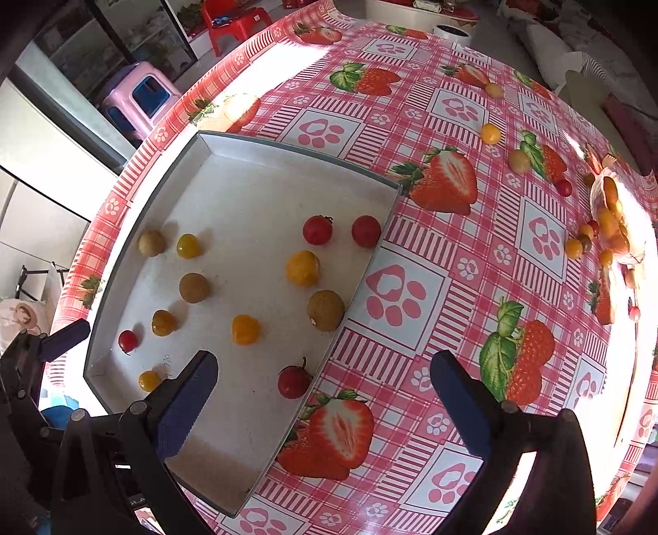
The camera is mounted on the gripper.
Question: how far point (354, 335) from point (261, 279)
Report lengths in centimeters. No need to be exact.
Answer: approximately 8 centimetres

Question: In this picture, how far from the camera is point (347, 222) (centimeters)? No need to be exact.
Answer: approximately 20 centimetres

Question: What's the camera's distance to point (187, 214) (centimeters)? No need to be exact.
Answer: approximately 22 centimetres

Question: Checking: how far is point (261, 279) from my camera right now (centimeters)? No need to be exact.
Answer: approximately 19 centimetres

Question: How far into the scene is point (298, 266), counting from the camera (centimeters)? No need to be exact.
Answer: approximately 17 centimetres

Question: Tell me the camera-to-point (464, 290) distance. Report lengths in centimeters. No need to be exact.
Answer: approximately 18 centimetres

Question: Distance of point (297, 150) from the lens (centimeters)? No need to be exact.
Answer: approximately 18 centimetres

